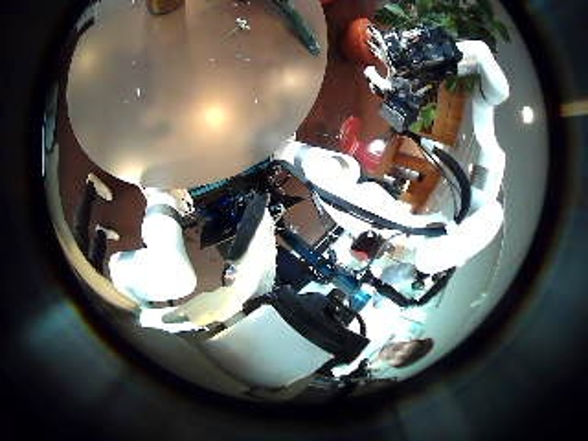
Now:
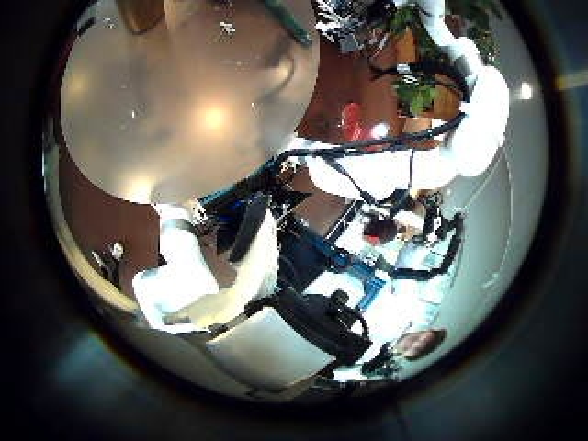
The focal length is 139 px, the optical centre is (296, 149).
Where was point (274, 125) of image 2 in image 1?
[274, 128]
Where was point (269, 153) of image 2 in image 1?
[266, 153]
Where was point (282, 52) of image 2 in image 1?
[291, 57]
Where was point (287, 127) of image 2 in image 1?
[287, 131]
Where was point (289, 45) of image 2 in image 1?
[298, 51]
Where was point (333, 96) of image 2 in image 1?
[335, 108]
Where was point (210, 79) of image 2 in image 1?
[219, 73]
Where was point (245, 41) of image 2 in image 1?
[257, 40]
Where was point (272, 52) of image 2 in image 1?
[282, 56]
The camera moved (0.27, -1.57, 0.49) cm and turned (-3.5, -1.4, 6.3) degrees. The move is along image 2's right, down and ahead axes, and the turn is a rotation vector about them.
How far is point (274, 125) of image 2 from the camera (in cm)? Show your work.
Match in image 1: (274, 128)
Lens distortion: small
Without the rotation = (274, 128) rotated by (3.5, 1.4, -6.3) degrees = (275, 122)
Disparity in y = 122 − 125 = -3 px, too small to triangulate
Estimated depth ≈ 43.1 cm
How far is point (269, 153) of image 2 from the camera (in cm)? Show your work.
Match in image 1: (266, 153)
Lens distortion: small
Without the rotation = (266, 153) rotated by (3.5, 1.4, -6.3) degrees = (270, 148)
Disparity in y = 148 − 153 = -5 px, too small to triangulate
Estimated depth ≈ 44.1 cm
